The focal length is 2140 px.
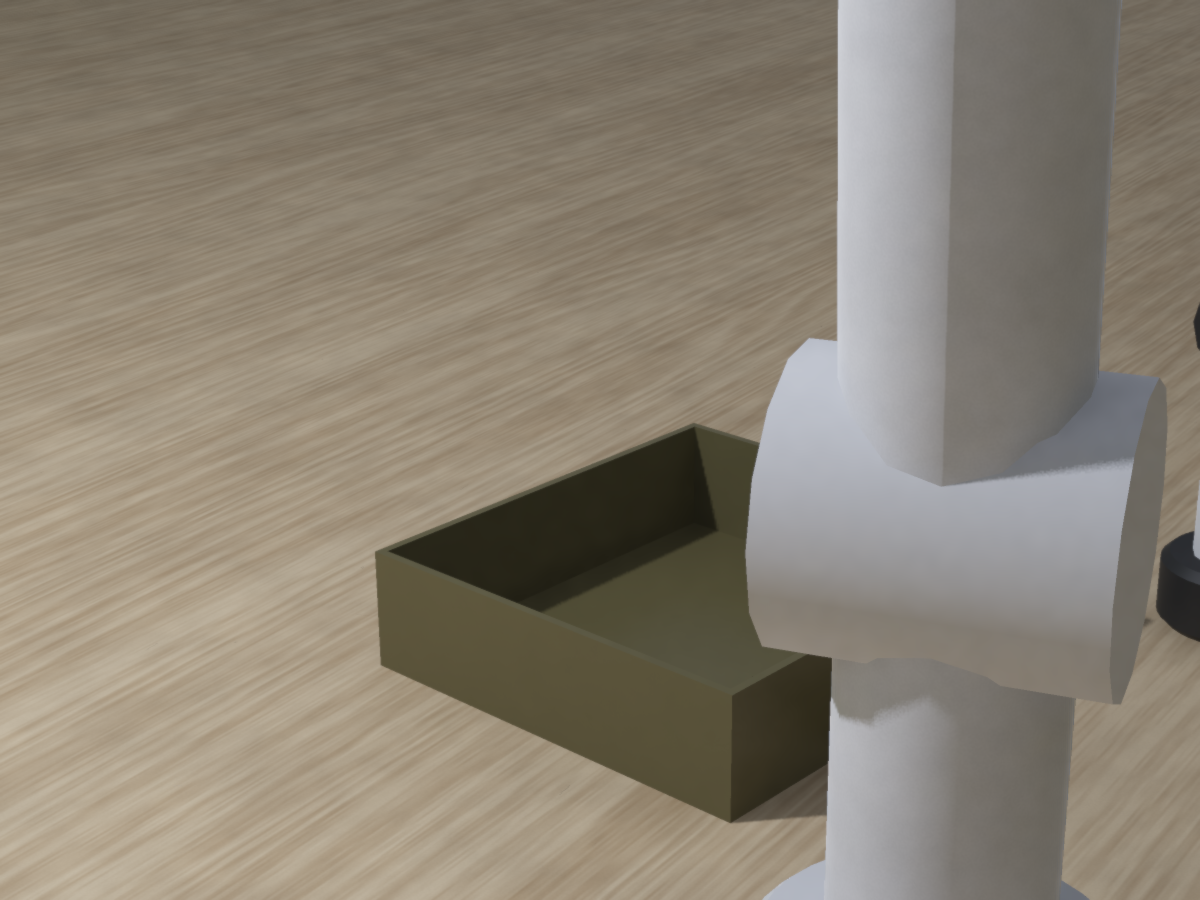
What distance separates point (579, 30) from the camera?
2.564m

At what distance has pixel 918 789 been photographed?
2.180 feet

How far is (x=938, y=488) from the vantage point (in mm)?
623

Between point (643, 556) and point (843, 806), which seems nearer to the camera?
point (843, 806)

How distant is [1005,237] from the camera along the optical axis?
58.7cm

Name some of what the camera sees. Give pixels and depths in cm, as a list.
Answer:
- bin (633, 586): 107.4 cm

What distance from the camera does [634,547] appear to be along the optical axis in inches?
43.94

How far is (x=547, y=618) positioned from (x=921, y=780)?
0.919 feet

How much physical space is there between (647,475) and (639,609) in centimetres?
8.9

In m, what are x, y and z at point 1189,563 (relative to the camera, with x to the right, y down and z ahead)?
(0.281, 0.054, 1.016)

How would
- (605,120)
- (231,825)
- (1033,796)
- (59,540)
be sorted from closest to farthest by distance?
(1033,796), (231,825), (59,540), (605,120)

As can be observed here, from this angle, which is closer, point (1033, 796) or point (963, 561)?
point (963, 561)

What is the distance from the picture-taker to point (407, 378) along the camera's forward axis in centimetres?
138.3

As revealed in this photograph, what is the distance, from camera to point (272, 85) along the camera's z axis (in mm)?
2273

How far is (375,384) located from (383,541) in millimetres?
254

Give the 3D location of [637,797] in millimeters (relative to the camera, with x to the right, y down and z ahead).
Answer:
(16, 144, 887)

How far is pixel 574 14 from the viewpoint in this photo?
2670mm

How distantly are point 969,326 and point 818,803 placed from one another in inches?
13.16
